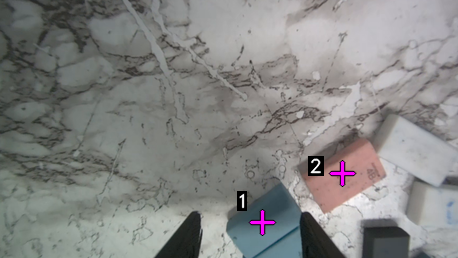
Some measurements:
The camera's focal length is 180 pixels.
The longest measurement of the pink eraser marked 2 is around 42 millimeters.
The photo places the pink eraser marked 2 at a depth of 103 millimeters.
